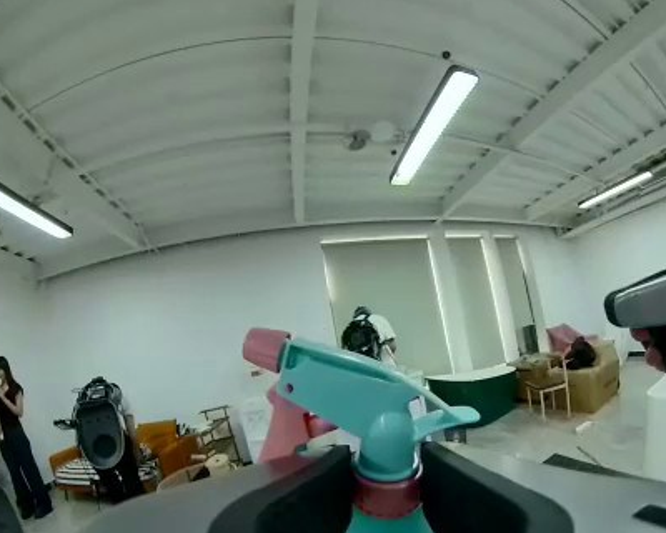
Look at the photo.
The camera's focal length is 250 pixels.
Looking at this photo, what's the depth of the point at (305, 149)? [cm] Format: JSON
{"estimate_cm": 210}
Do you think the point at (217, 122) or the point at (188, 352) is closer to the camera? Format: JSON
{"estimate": "point at (217, 122)"}
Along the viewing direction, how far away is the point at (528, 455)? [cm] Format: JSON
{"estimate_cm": 123}
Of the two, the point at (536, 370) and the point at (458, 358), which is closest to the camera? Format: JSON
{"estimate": "point at (536, 370)"}
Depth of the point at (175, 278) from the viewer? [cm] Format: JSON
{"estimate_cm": 273}
